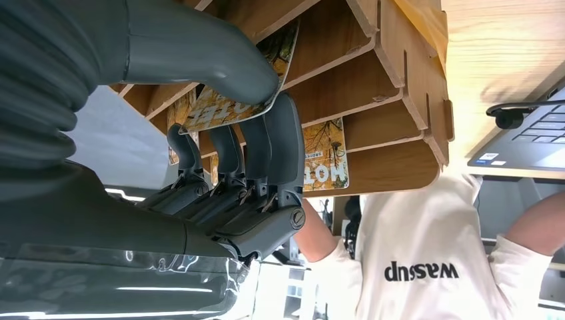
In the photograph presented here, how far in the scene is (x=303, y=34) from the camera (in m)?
0.147

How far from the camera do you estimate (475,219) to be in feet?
2.484

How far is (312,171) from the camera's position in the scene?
0.597 ft

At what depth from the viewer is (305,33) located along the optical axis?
146mm

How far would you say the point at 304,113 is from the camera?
0.539 feet
